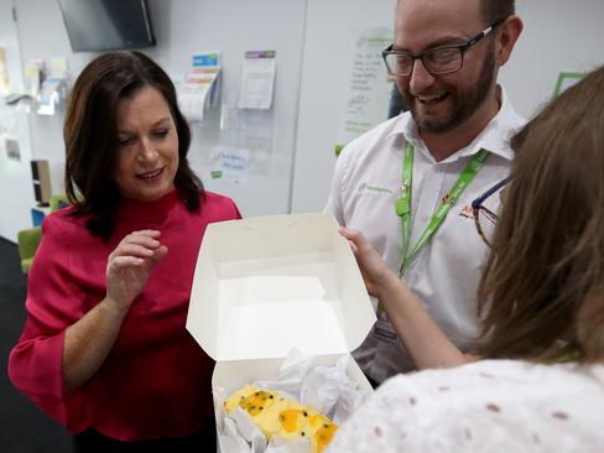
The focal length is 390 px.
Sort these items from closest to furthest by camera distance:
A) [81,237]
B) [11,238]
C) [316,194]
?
[81,237] → [316,194] → [11,238]

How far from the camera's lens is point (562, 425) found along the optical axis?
332 mm

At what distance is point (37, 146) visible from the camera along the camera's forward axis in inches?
158

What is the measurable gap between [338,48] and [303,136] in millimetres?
456

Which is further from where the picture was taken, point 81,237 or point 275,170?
point 275,170

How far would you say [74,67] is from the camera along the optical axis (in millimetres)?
3364

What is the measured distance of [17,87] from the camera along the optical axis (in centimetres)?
403

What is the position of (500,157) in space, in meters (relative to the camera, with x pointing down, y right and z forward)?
(-0.17, 0.49, 0.95)

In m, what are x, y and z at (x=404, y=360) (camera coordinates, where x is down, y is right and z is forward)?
(0.37, 0.28, 1.06)

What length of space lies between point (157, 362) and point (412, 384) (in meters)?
0.81

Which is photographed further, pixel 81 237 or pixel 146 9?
pixel 146 9

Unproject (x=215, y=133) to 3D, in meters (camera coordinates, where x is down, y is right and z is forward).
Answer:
(-0.57, -0.52, 2.44)

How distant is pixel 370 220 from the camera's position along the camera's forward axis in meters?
1.10

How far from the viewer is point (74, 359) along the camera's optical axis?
899 millimetres

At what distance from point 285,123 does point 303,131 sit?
0.14m

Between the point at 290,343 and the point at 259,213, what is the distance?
1513 mm

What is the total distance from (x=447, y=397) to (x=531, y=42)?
1408 millimetres

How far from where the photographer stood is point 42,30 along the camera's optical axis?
3581 mm

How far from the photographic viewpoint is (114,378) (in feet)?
3.34

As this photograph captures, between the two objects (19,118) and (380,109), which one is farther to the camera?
(19,118)

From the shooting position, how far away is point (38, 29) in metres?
3.62

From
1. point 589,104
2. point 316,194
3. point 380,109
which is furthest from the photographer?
point 316,194

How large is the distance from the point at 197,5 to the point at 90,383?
7.00ft
